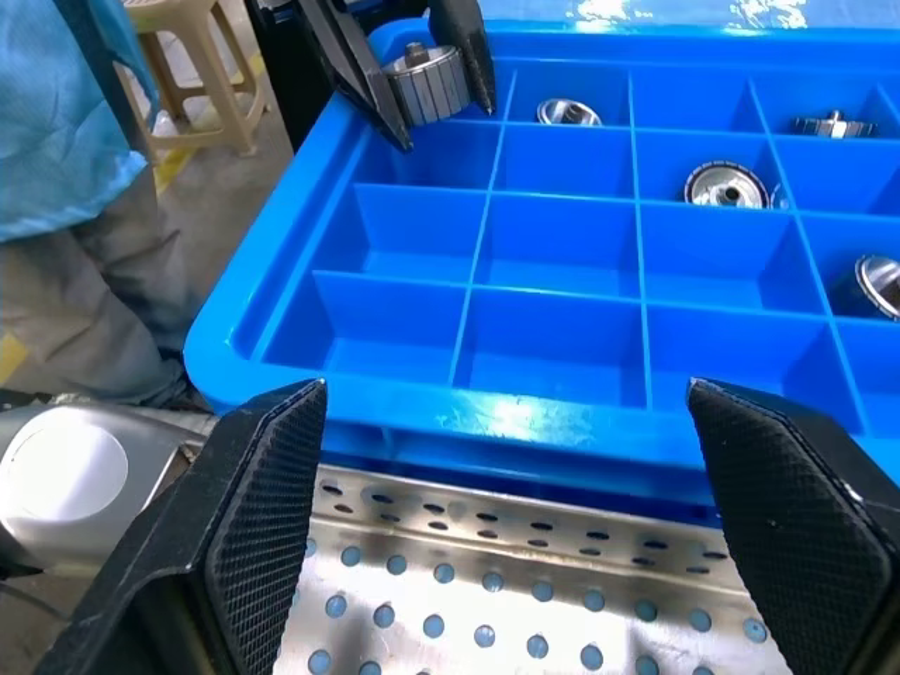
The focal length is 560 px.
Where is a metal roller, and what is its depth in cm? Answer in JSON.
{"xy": [426, 76], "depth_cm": 19.9}
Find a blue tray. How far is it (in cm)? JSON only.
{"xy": [508, 296], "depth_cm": 17.8}
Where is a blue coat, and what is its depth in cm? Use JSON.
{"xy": [66, 158], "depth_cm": 61.4}
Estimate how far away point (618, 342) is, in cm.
18.4
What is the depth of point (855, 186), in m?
0.226
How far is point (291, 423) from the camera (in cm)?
8.3
